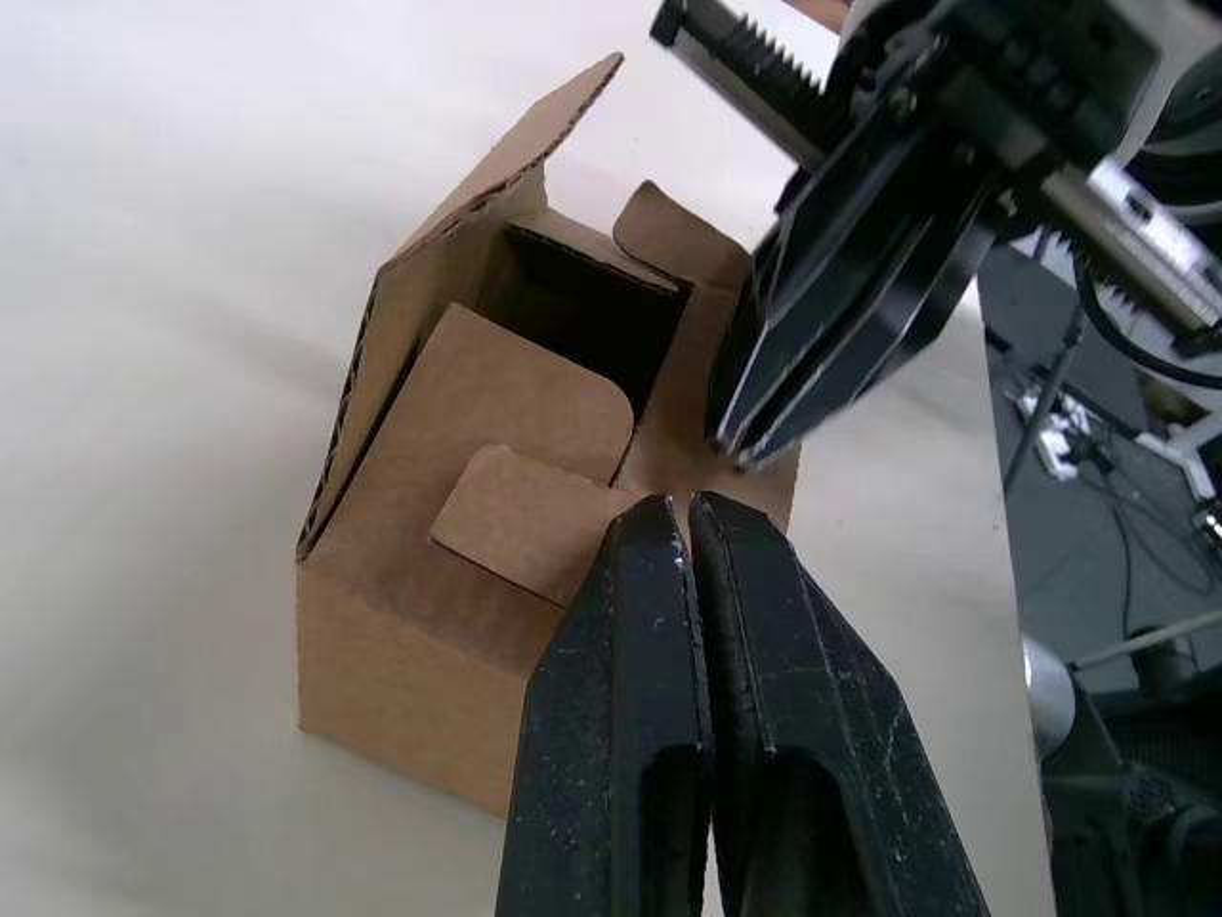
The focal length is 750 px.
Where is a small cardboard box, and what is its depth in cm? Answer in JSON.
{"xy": [524, 390], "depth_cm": 10.6}
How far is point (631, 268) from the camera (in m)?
0.138
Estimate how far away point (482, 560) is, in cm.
9.5
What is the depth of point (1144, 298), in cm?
13.2
